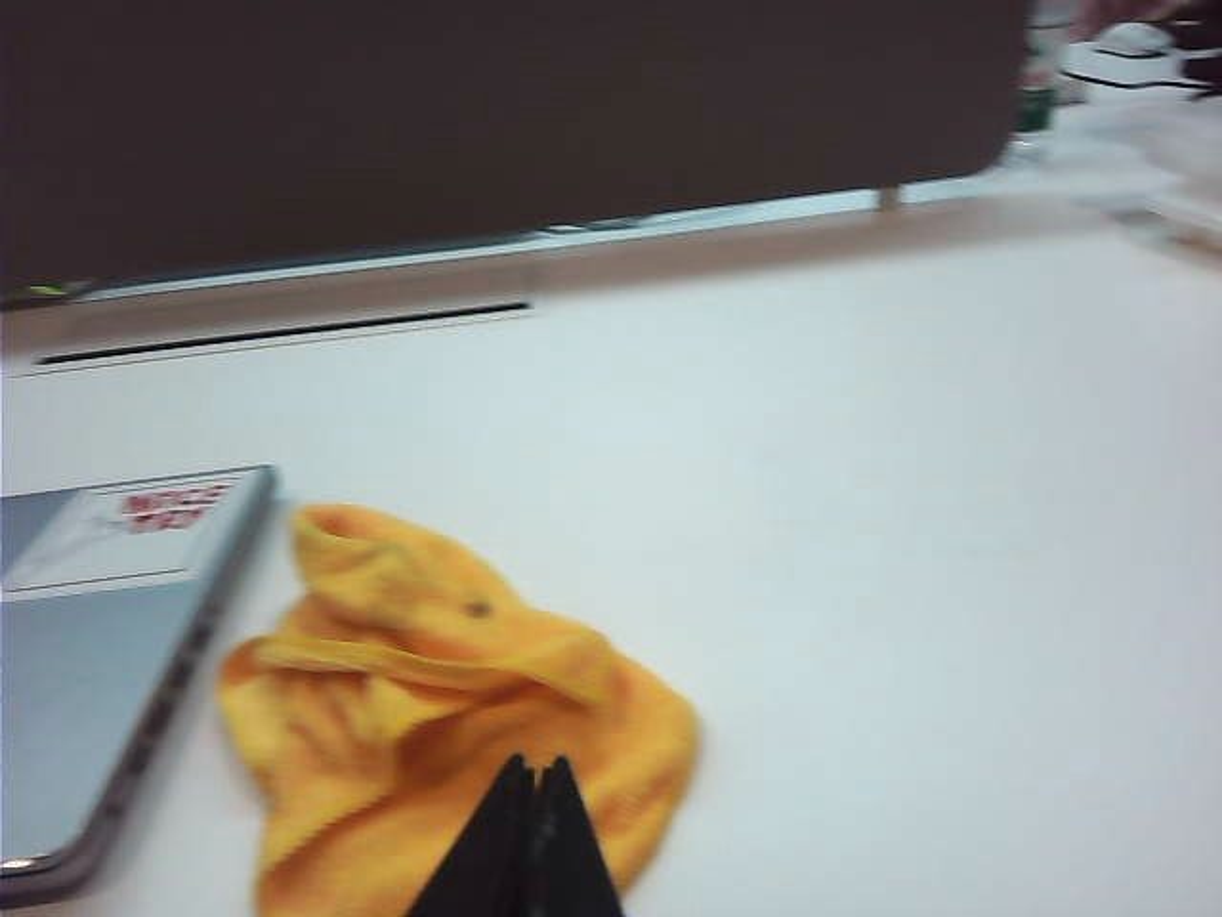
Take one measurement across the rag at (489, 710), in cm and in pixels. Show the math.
Actual span ≈ 16.7 cm
Edge pixels: (220, 710), (694, 710)
Span in the image = 694 − 220 = 474 px
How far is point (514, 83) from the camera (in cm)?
66.7
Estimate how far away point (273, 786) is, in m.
0.279
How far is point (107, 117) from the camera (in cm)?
66.6
